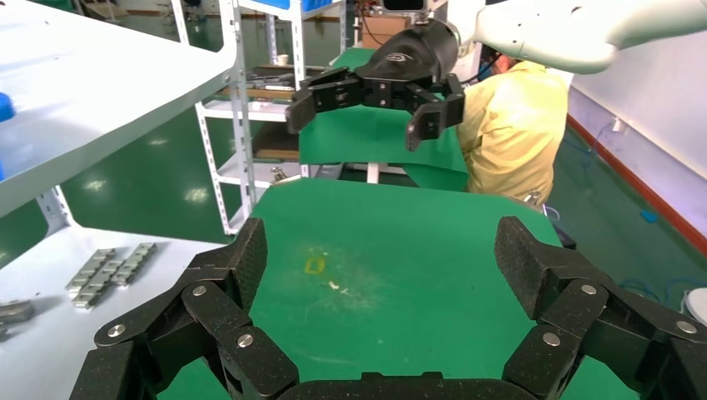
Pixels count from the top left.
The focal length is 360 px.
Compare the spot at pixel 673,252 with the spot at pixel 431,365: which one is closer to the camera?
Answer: spot at pixel 431,365
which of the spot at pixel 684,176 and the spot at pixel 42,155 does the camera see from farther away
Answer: spot at pixel 684,176
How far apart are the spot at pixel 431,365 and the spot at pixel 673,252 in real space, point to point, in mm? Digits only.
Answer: 2282
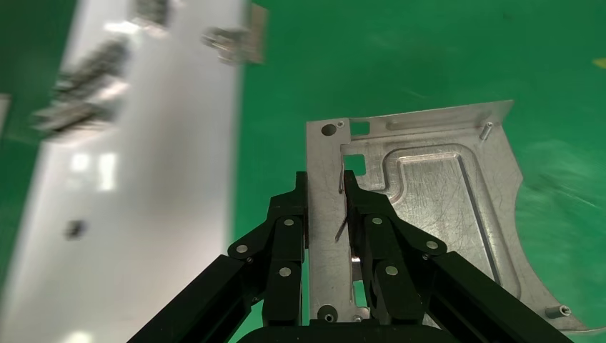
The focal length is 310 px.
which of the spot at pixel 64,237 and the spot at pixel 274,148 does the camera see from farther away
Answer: spot at pixel 64,237
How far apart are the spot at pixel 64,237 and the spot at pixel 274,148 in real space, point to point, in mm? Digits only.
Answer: 262
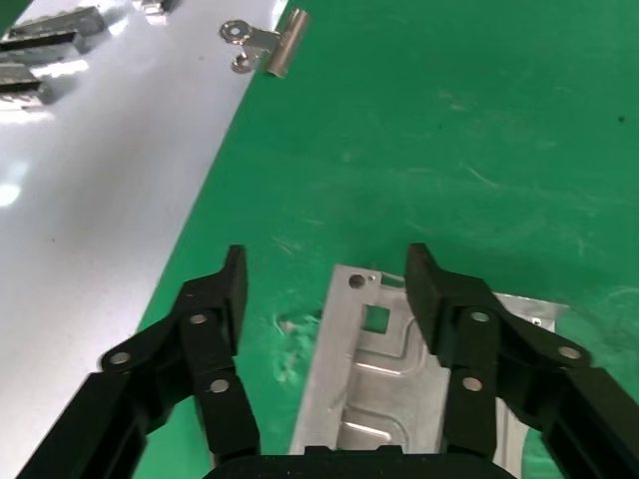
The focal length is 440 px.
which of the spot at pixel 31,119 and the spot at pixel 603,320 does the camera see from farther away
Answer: spot at pixel 31,119
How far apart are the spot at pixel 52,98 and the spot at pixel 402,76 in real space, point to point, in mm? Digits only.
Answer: 264
